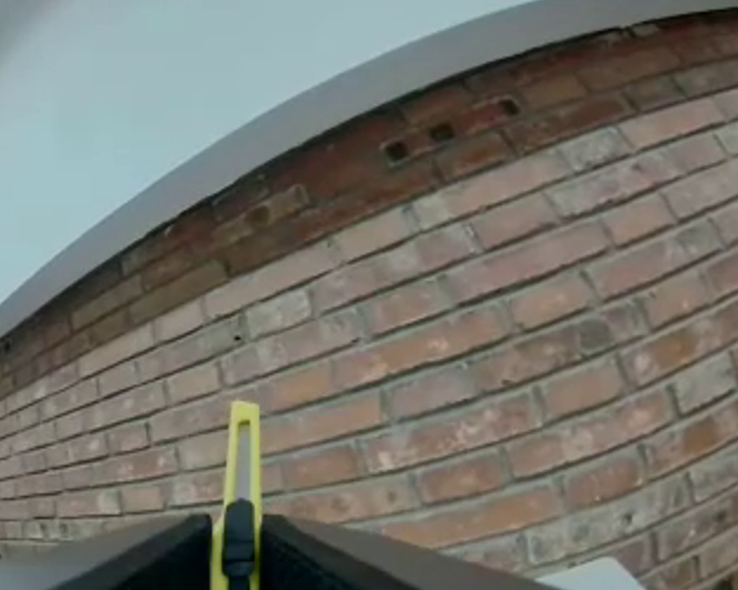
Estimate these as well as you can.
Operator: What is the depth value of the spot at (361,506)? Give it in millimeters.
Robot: 441 millimeters
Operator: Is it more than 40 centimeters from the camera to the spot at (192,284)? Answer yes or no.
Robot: Yes
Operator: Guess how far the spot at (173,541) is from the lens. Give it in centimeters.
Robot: 6.8 centimeters
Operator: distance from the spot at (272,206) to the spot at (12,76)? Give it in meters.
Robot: 1.205 meters
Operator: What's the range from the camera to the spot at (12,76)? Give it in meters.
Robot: 0.749 meters
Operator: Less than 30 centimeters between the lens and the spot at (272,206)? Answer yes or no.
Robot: No
